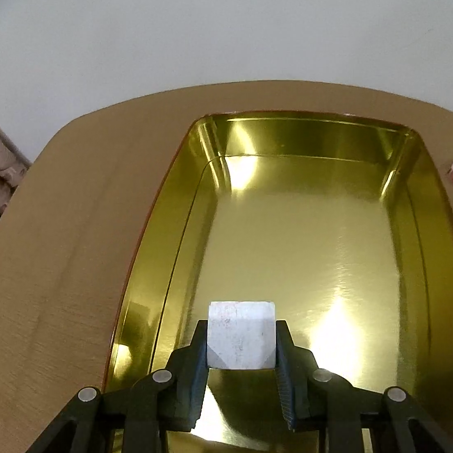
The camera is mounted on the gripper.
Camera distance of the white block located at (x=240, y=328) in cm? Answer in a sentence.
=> It's about 10.7 cm away.
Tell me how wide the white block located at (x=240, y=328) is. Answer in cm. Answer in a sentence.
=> I'd say 2.9 cm.
